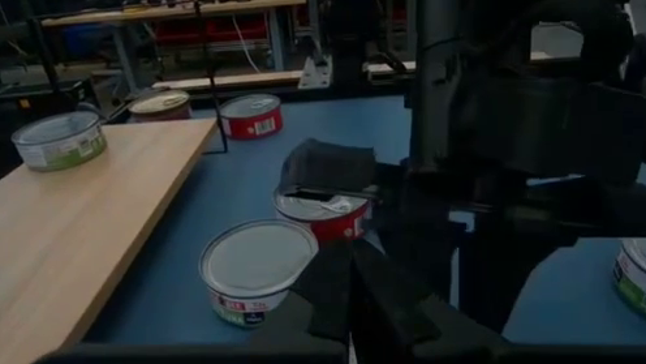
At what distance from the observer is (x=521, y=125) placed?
15.6 centimetres

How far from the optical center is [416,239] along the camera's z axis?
187mm

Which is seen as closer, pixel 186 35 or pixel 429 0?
pixel 429 0

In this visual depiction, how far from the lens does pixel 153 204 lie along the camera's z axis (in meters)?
0.35

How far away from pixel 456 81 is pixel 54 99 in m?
2.31

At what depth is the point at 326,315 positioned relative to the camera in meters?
0.07

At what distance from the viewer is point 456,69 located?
191 mm

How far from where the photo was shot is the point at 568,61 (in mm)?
650

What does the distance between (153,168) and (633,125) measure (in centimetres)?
37.6

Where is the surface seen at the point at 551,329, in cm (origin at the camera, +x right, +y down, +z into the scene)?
(14.0, 9.0, 25.9)

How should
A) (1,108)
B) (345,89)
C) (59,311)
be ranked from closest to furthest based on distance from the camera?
(59,311) < (345,89) < (1,108)

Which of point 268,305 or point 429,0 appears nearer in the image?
point 429,0

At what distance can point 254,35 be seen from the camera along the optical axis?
126.04 inches

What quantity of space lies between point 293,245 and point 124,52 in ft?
10.98

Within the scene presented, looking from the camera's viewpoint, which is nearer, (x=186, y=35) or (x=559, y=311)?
(x=559, y=311)

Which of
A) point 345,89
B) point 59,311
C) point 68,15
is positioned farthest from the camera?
point 68,15

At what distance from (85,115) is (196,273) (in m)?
0.25

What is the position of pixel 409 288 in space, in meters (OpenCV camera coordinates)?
(0.016, 0.019, 0.076)

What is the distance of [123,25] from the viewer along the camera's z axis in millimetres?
3108

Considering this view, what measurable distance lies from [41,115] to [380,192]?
234.3cm

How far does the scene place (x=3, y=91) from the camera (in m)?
2.06

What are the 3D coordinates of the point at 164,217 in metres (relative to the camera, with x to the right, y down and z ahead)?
(-0.155, 0.034, 0.408)

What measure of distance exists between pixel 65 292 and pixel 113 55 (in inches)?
140.92
